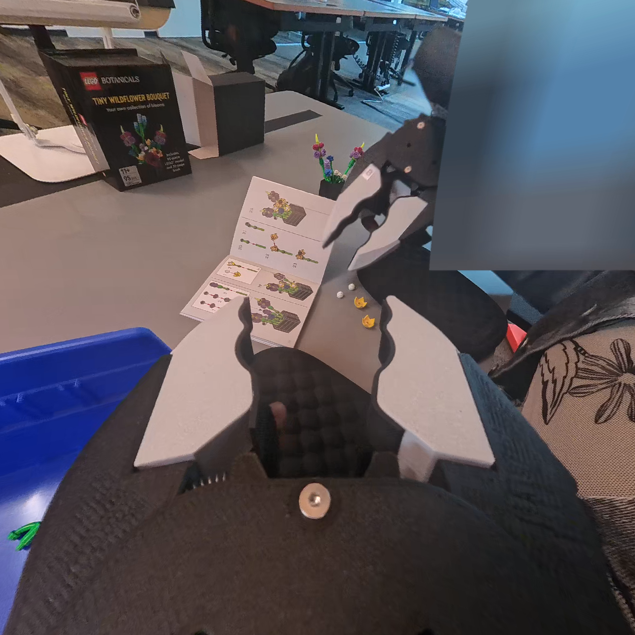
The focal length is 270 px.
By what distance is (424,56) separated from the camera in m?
0.171

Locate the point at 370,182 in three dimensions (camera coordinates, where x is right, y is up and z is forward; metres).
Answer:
(0.052, 0.132, 0.261)

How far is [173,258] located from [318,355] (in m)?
0.207

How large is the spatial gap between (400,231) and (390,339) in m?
0.184

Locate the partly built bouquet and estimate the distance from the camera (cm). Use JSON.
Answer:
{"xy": [328, 173], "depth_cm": 40.1}

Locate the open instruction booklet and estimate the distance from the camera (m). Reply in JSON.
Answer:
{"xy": [275, 240], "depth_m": 0.322}

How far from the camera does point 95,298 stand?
0.865 ft

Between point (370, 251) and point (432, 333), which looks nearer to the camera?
point (432, 333)

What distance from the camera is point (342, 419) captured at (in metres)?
0.209

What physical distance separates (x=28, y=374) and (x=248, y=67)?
3058mm

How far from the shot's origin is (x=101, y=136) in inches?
12.72

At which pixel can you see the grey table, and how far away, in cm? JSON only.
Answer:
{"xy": [103, 247], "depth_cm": 30.5}

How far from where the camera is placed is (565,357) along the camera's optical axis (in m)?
0.198

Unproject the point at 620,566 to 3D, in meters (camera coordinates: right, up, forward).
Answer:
(0.136, -0.111, 0.119)

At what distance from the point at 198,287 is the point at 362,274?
19.2cm

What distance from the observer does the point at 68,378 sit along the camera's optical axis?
0.139 meters

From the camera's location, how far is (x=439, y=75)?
0.170m

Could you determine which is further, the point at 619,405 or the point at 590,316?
the point at 590,316

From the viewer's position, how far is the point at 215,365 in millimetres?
85

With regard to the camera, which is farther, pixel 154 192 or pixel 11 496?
pixel 154 192
